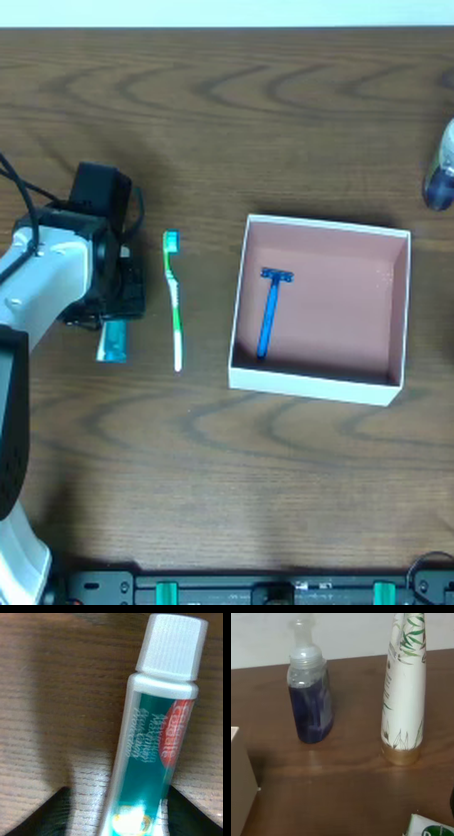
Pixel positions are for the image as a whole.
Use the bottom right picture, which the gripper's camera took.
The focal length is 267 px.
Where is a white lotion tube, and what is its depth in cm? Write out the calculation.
Position in the image: (404, 681)
Opposite edges: (386, 668), (425, 670)
Size in pixels = √((425 − 386)² + (670 − 668)²) = 39 px
Real size ≈ 3.9 cm
Depth = focal length × real size / size in pixels = 267 × 3.9 / 39 = 26.7 cm
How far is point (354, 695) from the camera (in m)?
0.469
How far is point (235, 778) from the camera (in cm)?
25.5
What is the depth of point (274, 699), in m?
0.485
